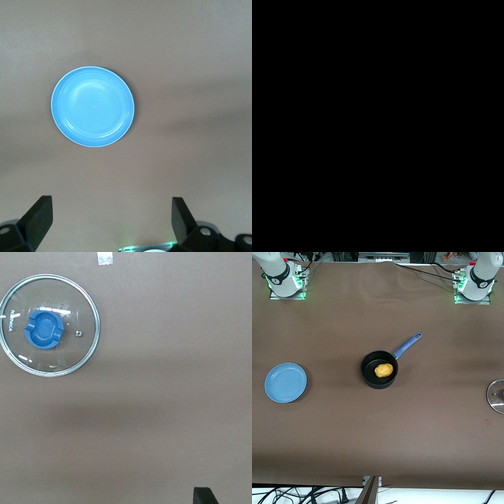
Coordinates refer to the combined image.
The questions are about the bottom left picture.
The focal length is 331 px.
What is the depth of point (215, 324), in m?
0.568
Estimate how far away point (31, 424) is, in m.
0.603
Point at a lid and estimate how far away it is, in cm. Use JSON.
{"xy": [48, 325], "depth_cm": 53.2}
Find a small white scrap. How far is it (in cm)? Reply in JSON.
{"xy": [106, 254], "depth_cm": 53.3}
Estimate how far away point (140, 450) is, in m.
0.623
